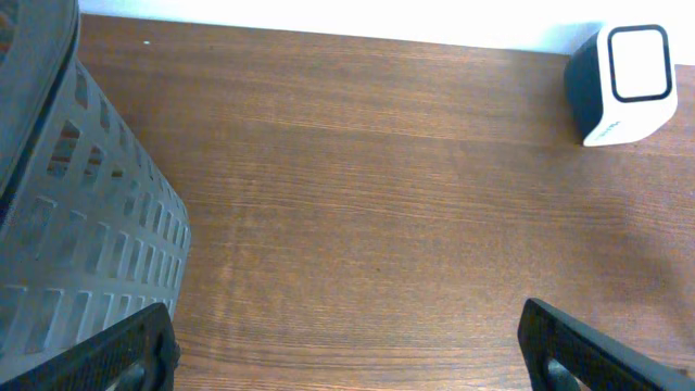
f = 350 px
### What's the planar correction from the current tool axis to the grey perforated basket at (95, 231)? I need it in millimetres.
Left 141 mm, down 31 mm.

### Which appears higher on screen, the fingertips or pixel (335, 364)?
The fingertips.

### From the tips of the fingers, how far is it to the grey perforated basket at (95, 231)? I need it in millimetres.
Around 173 mm.

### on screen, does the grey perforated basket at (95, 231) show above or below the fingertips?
Above.

